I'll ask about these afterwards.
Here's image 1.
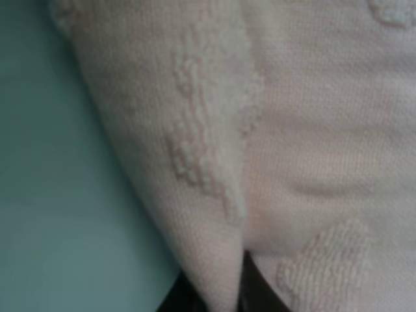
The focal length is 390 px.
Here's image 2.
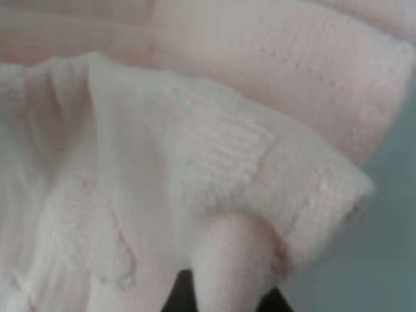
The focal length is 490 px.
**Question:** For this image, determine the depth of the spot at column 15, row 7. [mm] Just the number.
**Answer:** 175

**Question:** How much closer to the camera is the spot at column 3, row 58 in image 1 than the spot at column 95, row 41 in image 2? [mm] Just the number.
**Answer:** 72

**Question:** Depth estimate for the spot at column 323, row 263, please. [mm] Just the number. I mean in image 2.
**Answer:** 169

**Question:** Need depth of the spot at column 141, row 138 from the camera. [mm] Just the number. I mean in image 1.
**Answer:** 86

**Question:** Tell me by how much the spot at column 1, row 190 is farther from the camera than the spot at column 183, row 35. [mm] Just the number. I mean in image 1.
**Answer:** 28

